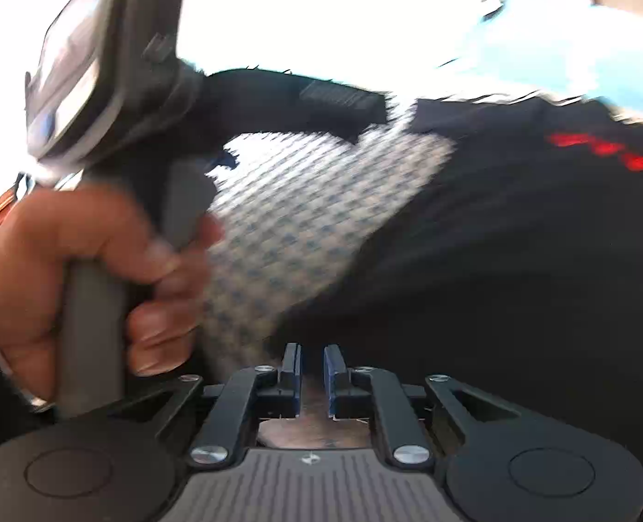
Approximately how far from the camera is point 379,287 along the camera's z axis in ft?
0.69

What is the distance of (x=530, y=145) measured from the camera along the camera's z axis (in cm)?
29.0

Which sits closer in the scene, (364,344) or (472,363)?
(472,363)

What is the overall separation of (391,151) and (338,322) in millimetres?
231

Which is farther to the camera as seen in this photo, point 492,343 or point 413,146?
point 413,146

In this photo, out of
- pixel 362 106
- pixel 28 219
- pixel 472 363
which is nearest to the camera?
pixel 28 219

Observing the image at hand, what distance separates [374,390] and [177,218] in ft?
0.29

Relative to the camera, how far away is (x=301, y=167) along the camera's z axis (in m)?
0.38

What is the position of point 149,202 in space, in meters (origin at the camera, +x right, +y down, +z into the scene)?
(-0.058, -0.020, 0.106)

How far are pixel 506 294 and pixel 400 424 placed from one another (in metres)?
0.15

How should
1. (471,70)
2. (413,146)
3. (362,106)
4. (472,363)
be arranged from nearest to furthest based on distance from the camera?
(362,106) → (472,363) → (413,146) → (471,70)

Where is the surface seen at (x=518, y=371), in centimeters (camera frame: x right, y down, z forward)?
(10.0, 5.4, 14.7)

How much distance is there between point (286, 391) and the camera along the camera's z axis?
3.52 inches

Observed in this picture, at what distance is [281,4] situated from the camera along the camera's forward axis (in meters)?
1.15

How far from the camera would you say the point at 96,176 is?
0.306ft

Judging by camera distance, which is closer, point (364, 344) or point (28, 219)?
point (28, 219)

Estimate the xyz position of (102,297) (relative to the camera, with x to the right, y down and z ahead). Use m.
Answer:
(-0.071, 0.011, 0.095)

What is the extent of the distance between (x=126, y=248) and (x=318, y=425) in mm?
128

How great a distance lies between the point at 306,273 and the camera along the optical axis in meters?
0.24

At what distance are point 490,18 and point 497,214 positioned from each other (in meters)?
0.42

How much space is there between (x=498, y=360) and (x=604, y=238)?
0.442 ft

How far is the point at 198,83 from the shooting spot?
99mm

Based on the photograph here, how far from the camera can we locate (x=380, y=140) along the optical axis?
384 mm
